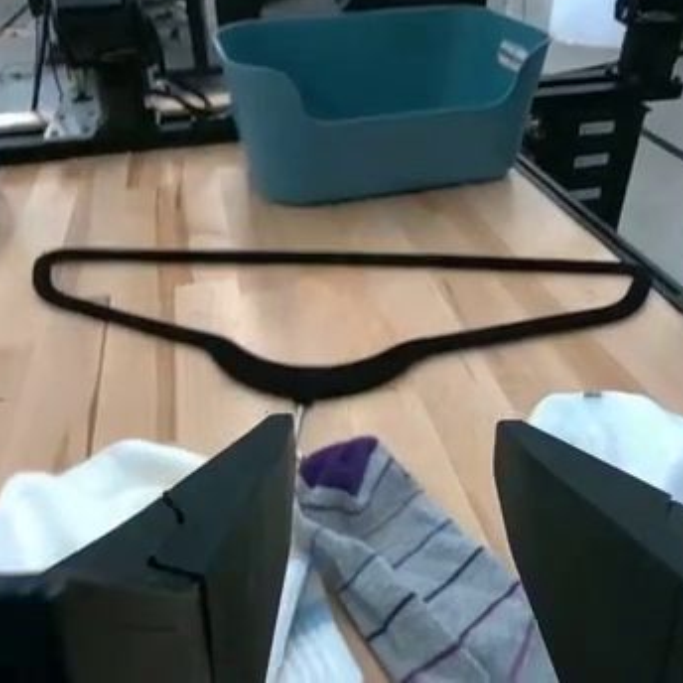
Query: How far am I from the grey sock at 431,594, measured at the fingertips?
[A] 29.8 cm
[B] 17.4 cm
Result: B
